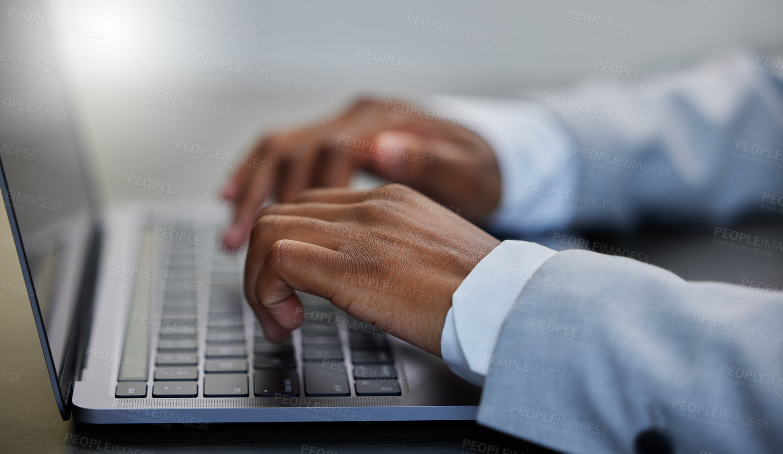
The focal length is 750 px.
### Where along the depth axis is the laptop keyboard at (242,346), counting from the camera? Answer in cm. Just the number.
32.6

